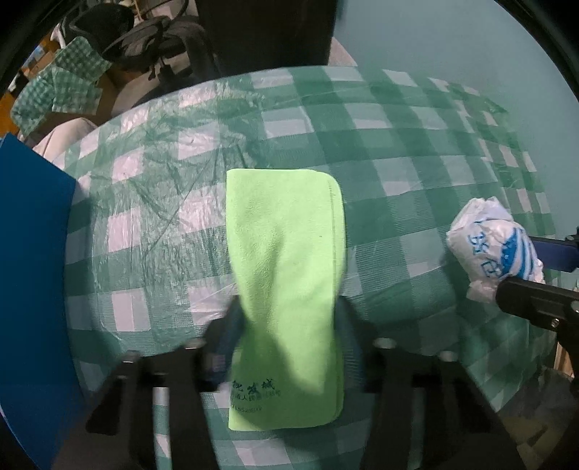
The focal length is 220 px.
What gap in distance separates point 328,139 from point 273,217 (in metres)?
0.069

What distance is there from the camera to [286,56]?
26.12 inches

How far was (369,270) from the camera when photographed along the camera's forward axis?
0.391ft

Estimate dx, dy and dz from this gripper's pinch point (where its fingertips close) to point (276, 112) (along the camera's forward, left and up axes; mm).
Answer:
(13, 7, 132)

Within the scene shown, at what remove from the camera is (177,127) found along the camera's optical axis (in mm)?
139

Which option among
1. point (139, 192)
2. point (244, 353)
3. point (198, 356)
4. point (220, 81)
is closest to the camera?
point (198, 356)

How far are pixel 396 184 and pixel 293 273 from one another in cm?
9.1

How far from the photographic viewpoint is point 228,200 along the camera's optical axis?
0.123 m

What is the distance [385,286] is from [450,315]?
2.36 inches

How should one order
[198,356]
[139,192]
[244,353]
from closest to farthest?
[198,356]
[244,353]
[139,192]

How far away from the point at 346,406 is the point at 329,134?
180 mm

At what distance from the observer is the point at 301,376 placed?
0.105 meters

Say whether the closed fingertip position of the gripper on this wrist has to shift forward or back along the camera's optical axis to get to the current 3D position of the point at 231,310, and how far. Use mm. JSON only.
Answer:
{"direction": "back", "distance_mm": 27}

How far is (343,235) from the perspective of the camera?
0.122 meters

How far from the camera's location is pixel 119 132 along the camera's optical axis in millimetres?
141

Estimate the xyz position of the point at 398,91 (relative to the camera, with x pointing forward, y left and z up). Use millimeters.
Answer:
(156, -109, 147)

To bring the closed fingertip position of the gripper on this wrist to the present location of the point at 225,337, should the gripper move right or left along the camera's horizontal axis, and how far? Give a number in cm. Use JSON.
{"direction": "left", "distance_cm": 2.4}

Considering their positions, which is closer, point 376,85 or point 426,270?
point 426,270

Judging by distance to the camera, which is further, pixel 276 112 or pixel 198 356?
pixel 276 112

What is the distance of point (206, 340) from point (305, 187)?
3.87 inches

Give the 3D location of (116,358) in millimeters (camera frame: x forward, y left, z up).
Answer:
(103, 119, -81)

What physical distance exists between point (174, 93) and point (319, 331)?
0.223 m

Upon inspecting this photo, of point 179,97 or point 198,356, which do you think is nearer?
point 198,356

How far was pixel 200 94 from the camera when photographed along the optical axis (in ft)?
0.478

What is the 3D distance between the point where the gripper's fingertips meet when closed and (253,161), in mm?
89

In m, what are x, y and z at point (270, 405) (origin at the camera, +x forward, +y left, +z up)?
(0.101, 0.009, -0.093)

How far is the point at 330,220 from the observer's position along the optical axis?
4.88 inches
